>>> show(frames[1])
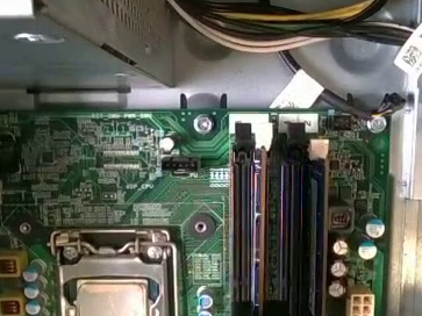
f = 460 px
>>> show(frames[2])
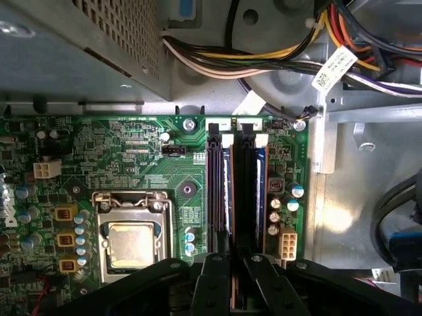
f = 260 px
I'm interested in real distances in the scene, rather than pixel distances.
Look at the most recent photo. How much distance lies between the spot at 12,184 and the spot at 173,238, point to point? 11 centimetres.
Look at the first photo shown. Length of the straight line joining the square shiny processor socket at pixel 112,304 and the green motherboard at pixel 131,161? 6 centimetres.
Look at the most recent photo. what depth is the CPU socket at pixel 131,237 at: 18 centimetres.
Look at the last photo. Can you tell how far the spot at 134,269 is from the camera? 18 centimetres.
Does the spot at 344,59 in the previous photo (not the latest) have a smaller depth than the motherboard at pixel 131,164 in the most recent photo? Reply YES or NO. NO.
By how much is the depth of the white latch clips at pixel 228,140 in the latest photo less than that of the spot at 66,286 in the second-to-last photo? 5 centimetres.
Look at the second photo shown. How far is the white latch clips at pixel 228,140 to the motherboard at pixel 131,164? 7 centimetres.
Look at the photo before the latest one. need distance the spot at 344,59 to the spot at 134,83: 9 centimetres.
